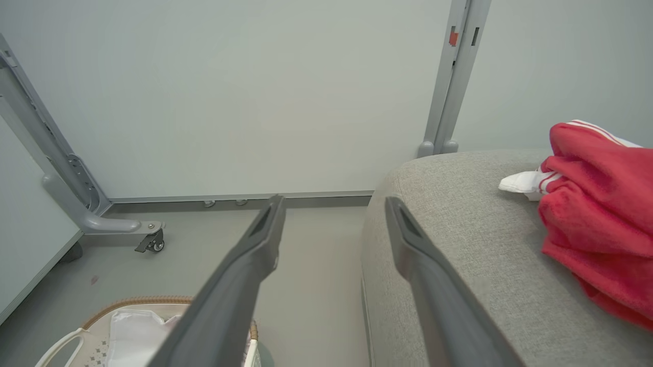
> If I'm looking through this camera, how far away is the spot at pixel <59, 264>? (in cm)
around 65.1 centimetres
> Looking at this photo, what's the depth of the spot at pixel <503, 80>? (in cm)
around 56.0 centimetres
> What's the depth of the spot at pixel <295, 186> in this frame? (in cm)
around 73.2 centimetres
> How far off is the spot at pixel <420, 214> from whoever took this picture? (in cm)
around 30.0 centimetres
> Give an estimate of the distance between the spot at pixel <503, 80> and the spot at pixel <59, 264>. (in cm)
around 122.7 centimetres
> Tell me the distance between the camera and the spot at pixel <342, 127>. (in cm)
around 62.5 centimetres
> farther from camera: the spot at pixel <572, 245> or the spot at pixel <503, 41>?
the spot at pixel <503, 41>
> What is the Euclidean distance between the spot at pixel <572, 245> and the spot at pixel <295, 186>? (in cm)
around 61.5 centimetres
